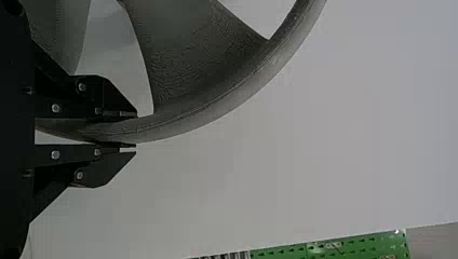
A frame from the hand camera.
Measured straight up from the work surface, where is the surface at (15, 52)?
195 millimetres

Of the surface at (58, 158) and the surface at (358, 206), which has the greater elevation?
the surface at (58, 158)

